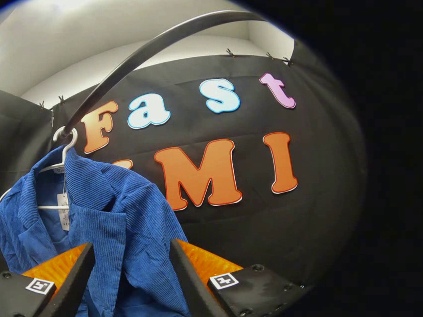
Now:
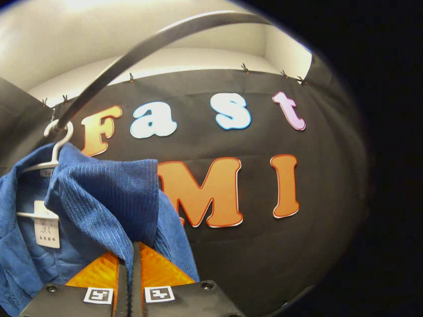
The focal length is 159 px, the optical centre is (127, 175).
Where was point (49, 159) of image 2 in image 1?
[60, 160]
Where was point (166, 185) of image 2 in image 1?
[166, 170]
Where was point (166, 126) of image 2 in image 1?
[160, 115]
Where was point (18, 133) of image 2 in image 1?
[22, 137]
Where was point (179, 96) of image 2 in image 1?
[169, 85]
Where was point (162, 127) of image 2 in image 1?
[157, 116]
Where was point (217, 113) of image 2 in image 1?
[207, 99]
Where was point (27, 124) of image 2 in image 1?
[29, 129]
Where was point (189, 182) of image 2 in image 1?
[187, 165]
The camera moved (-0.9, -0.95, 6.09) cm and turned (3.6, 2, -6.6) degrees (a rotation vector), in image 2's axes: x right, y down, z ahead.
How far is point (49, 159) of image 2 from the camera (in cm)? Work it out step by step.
Same point in image 1: (60, 160)
Lens distortion: too large to triangulate
Depth ≈ 27.2 cm
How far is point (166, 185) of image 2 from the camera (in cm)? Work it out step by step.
Same point in image 1: (166, 170)
Lens distortion: small
With the camera's turn undone = (166, 170) rotated by (-3.6, -2, 6.6) degrees = (160, 184)
Shift in x = 160 − 166 = -6 px, too small to triangulate
Depth ≈ 65.1 cm
